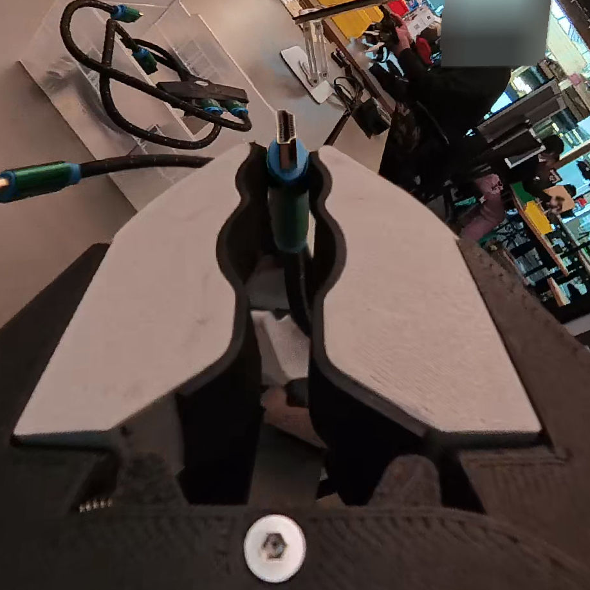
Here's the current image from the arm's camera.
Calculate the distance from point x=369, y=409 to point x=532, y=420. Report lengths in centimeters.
~2.0cm.
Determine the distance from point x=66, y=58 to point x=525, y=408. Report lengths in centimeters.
~47.5cm.
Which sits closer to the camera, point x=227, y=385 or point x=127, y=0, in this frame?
Point x=227, y=385.
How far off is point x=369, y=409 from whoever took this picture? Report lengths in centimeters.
~7.2cm.
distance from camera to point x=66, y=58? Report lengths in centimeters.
~42.1cm.
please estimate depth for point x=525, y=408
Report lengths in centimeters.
~7.1cm.
